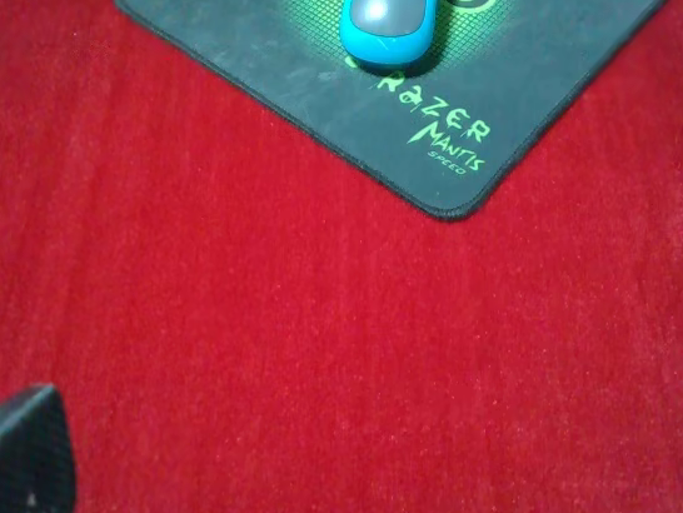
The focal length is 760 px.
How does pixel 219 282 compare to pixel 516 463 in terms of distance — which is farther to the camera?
pixel 219 282

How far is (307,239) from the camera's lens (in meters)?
0.393

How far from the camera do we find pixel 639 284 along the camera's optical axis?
1.229 feet

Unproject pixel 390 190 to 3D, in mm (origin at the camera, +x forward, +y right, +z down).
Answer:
(405, 27, -35)

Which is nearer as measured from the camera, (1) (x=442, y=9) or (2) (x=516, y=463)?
(2) (x=516, y=463)

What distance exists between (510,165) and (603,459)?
159 millimetres

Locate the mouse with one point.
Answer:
(390,9)

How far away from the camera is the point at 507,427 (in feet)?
1.127

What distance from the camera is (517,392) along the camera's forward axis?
351 mm

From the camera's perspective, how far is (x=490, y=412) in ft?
1.138

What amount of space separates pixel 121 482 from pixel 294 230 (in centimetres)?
29.3

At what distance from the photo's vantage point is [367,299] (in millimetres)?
376

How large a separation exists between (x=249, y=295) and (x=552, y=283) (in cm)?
15.1

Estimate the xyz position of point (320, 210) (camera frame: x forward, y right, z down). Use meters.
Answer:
(0.401, -0.011, -0.024)

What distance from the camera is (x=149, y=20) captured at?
47.1 centimetres

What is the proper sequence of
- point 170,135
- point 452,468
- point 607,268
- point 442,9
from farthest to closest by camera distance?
point 442,9
point 170,135
point 607,268
point 452,468

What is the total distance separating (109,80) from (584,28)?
28.5cm

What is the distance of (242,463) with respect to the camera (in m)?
0.340
